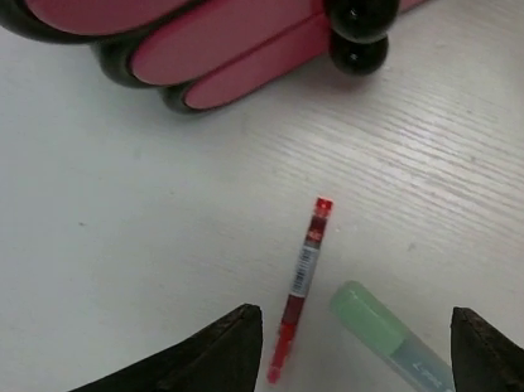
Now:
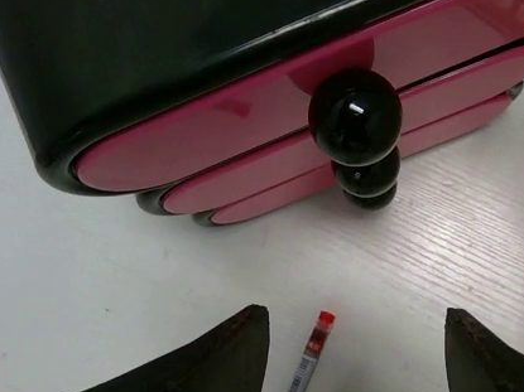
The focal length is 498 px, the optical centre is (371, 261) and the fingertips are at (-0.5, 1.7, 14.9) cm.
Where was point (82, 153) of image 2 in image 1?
out of view
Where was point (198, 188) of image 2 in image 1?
[170, 43]
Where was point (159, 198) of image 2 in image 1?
[126, 58]
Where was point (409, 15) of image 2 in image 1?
out of view
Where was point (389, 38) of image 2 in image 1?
out of view
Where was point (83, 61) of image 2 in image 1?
out of view
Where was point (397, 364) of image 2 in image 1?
[403, 246]
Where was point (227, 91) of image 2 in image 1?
out of view
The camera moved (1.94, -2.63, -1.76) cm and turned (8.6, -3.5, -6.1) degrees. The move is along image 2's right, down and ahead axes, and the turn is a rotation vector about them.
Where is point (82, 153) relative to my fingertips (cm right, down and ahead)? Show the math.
In image 1: out of view, so can't triangulate
Depth ≈ 14.2 cm
Right of the camera ≈ -8.4 cm
Down from the camera ≈ -3.2 cm
Offset = (right, down, depth) − fingertips = (-8.4, -3.2, 14.2) − (-0.5, 1.7, 14.9) = (-7.9, -4.9, -0.7) cm
Would closing now pinch that exact spot? no
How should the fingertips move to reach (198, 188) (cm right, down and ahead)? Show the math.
In image 1: (170, 43)
Lens distortion: small
With the camera's turn undone = (170, 43) rotated by (-8.6, 3.5, 6.1) degrees = (233, 114)
Shift in y = 114 − 188 = -74 px
Pixels from centre = 114 − 261 = -147 px
Depth = (focal length × move down − pixels from centre × move ahead) ÷ shift = (498 × (-2.63) − (-147) × (-1.76)) ÷ (-74) = (-1309.74 − 258.72) ÷ (-74) = -1568.46 ÷ (-74) = 21.2 cm
Right of the camera = (x − centre x) × depth ÷ focal length = (198 − 371) × 21.2 ÷ 498 = -7.4 cm
Down from the camera = (y − centre y) × depth ÷ focal length = (188 − 261) × 21.2 ÷ 498 = -3.1 cm
Offset = (right, down, depth) − fingertips = (-7.4, -3.1, 21.2) − (-0.5, 1.7, 14.9) = (-6.9, -4.8, 6.3) cm
Would closing now pinch that exact spot? no
